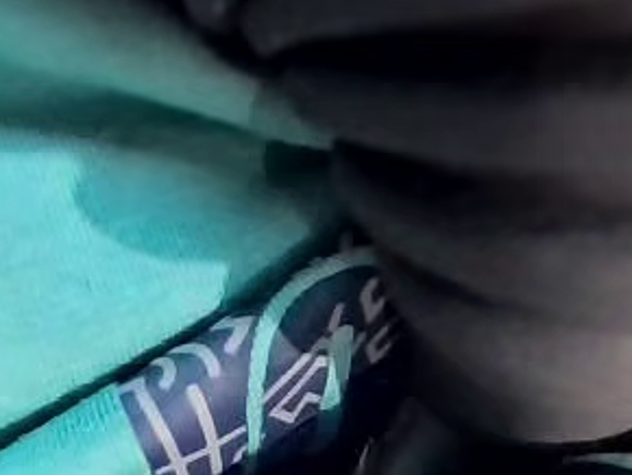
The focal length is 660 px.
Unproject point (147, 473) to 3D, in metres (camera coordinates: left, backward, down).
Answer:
(0.018, -0.068, 0.026)

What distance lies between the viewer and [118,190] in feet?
0.234

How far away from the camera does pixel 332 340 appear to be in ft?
0.237

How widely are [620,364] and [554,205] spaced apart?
0.020 metres

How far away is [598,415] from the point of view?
0.069m

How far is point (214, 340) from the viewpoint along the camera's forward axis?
0.070 metres

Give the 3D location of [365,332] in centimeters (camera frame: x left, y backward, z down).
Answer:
(-0.5, -7.3, 1.1)

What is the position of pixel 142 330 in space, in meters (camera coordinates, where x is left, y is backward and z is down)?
(0.019, -0.070, 0.010)

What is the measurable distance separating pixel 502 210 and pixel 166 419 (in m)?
0.039

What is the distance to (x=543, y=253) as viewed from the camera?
0.193 feet

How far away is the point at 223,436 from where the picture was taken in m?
0.070

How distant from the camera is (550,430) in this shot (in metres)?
0.070

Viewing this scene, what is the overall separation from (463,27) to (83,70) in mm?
39

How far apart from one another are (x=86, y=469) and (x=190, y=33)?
46 mm

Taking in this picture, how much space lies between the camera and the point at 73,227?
70 millimetres

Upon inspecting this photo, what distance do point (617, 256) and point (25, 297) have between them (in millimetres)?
58

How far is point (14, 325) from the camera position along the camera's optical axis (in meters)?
0.069
